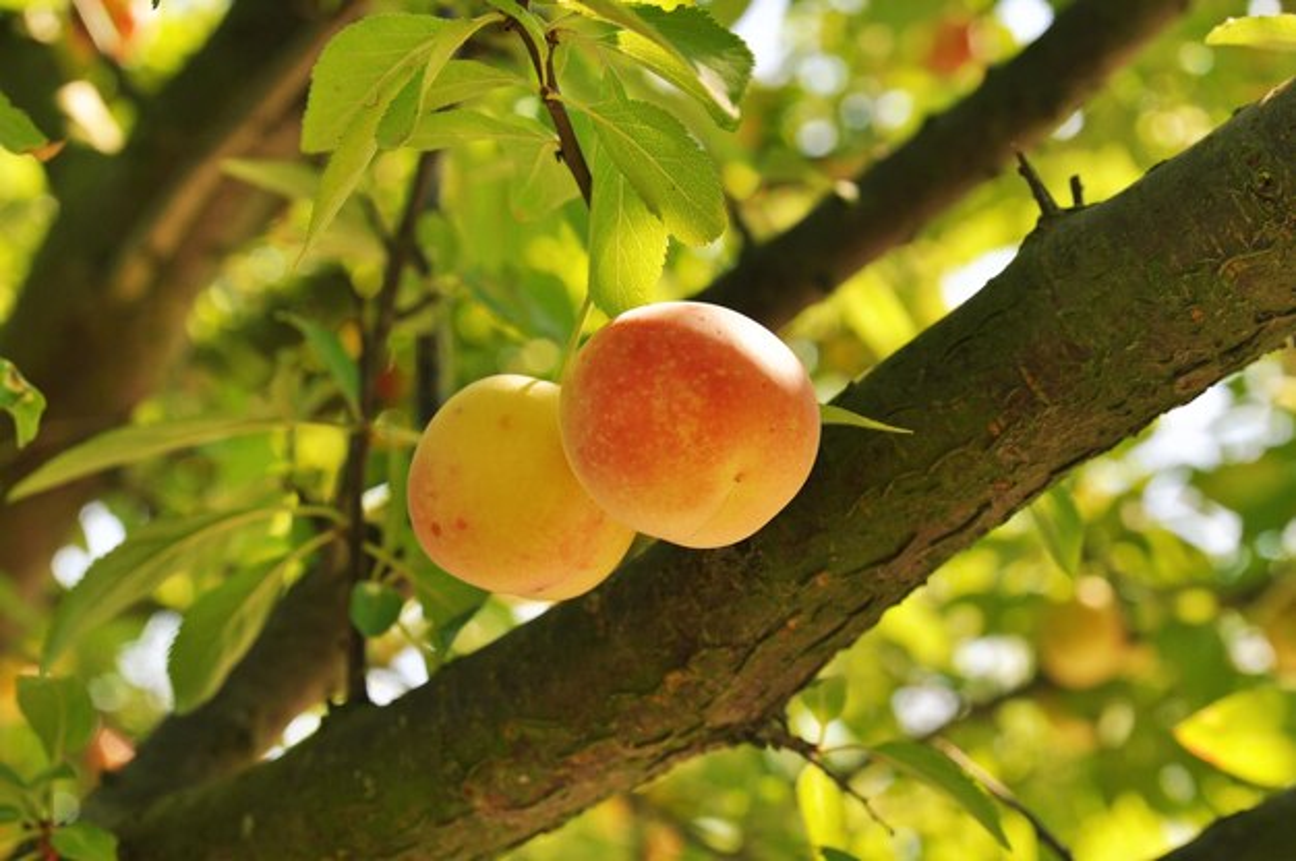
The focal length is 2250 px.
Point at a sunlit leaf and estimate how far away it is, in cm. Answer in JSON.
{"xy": [141, 570], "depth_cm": 46.2}
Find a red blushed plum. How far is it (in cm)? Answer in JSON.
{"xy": [690, 423], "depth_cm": 34.0}
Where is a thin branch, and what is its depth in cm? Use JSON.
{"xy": [369, 398], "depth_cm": 47.7}
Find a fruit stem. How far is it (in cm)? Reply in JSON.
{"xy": [574, 336], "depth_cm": 36.5}
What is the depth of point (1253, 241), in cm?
34.5
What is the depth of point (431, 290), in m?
0.550
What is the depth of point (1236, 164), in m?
0.348
